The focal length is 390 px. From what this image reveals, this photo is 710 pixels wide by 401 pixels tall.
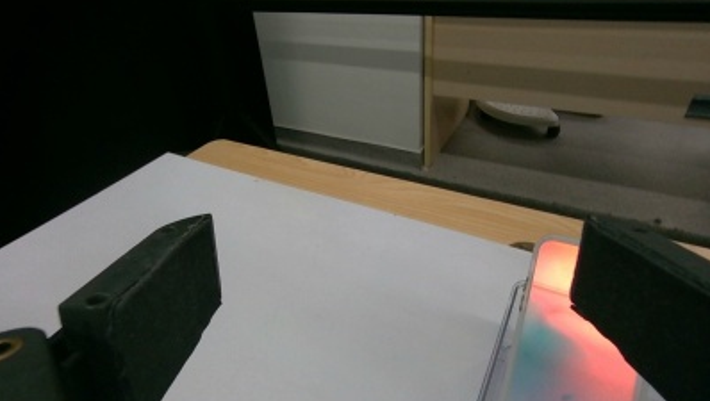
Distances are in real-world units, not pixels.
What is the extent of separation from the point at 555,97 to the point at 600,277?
135.4cm

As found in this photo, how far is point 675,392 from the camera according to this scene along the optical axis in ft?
0.226

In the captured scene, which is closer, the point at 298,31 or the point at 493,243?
the point at 493,243

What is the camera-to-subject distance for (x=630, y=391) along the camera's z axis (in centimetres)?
21.3

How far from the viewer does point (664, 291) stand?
2.72 inches

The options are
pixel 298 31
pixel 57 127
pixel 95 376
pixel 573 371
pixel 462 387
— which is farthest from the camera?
pixel 298 31

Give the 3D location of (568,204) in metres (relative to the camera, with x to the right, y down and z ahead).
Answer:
(0.776, 0.013, 1.394)

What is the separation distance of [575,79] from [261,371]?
127.0 cm

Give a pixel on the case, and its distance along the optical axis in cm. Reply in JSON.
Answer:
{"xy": [553, 346], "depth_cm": 23.7}

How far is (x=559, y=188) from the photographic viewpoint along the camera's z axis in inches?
58.02

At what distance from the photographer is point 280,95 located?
69.85 inches

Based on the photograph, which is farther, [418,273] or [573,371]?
[418,273]

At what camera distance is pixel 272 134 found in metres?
1.627

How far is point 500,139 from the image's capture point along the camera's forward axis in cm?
179.5

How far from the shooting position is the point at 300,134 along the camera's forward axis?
186.0 cm

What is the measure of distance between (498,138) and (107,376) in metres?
1.914

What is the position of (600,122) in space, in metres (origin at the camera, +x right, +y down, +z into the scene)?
(1.186, -0.380, 1.850)

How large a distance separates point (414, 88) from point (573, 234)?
1.127 metres
